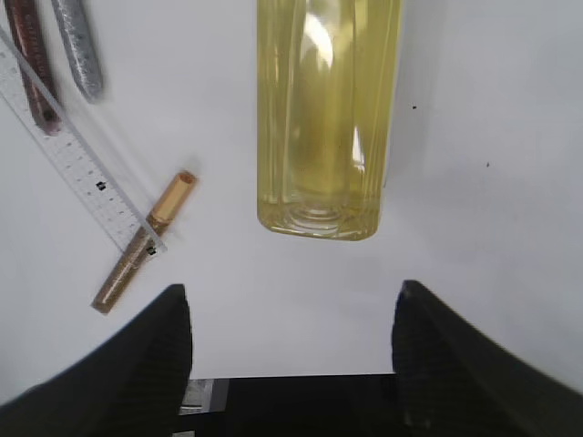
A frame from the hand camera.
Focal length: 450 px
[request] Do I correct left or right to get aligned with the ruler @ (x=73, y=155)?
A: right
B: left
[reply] B: left
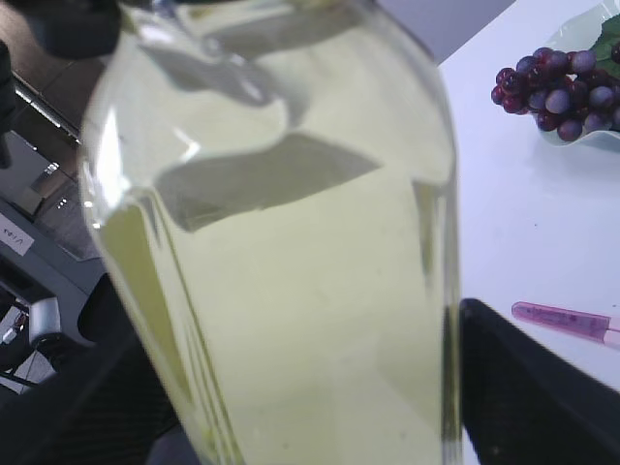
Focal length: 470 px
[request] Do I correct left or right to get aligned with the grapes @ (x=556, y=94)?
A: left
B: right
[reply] B: right
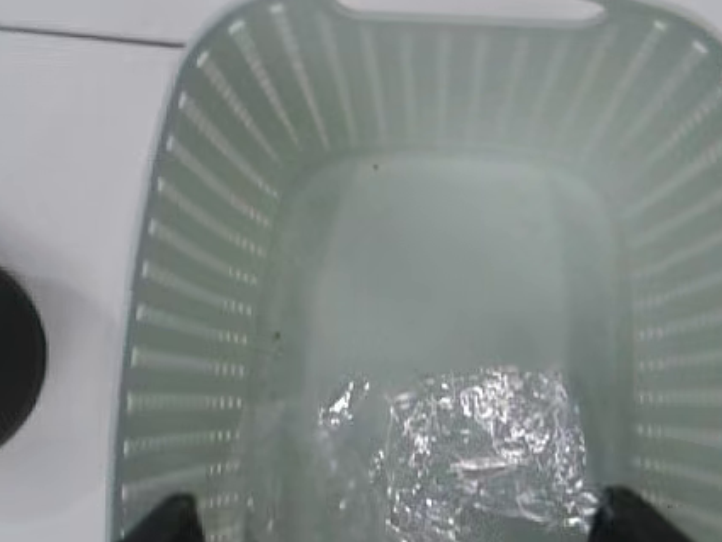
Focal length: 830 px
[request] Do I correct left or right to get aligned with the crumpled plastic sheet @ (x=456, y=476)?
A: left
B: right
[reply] B: right
